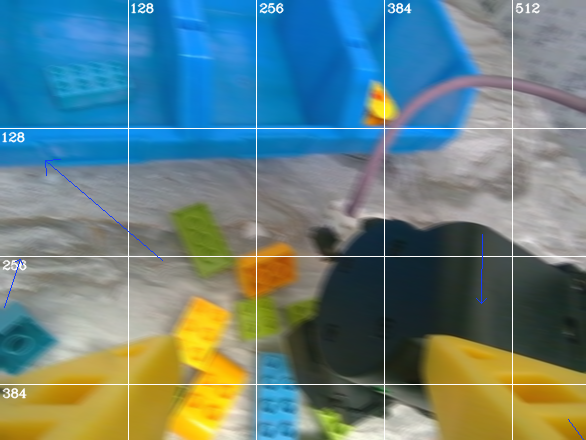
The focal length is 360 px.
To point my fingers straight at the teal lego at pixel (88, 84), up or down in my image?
Should be up.
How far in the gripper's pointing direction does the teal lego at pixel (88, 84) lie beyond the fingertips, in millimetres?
268 mm more.
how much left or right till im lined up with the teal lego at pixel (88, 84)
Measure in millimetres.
About 191 mm left.
